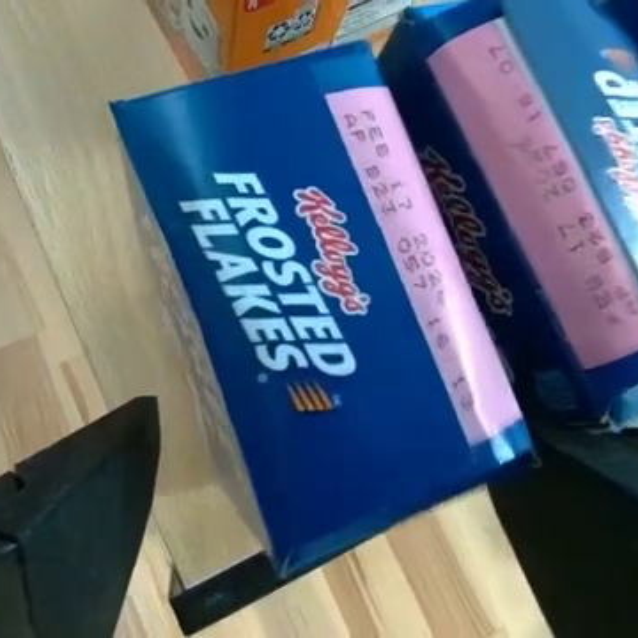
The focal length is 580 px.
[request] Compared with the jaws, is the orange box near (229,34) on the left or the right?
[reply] Left.
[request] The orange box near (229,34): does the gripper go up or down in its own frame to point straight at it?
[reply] Up.
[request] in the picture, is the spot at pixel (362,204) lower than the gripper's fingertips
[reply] No.
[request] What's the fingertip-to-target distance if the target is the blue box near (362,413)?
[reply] 3.5 centimetres.
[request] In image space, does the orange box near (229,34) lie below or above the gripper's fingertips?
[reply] Above.
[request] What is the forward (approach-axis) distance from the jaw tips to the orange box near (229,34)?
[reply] 8.3 centimetres.
